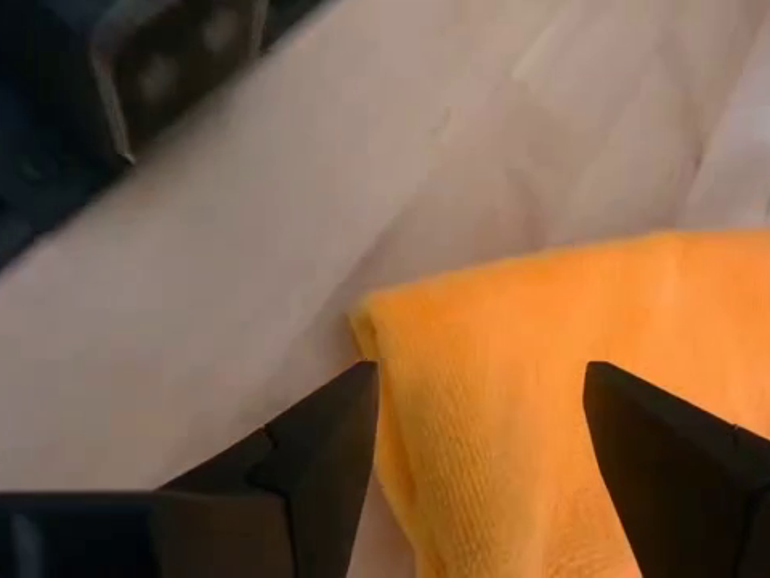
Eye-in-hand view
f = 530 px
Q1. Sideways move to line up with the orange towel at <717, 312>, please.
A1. 93 millimeters to the right

